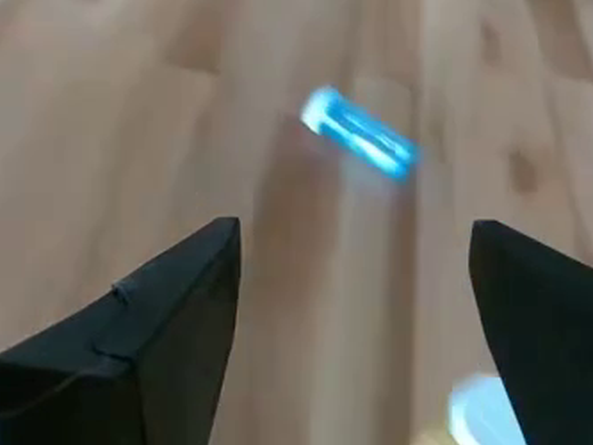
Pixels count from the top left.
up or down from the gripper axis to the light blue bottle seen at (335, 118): Down
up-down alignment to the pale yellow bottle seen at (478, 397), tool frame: Down 88 millimeters
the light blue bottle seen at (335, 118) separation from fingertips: 222 millimeters
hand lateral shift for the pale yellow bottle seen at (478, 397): Right 44 millimeters
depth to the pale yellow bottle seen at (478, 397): 191 millimeters
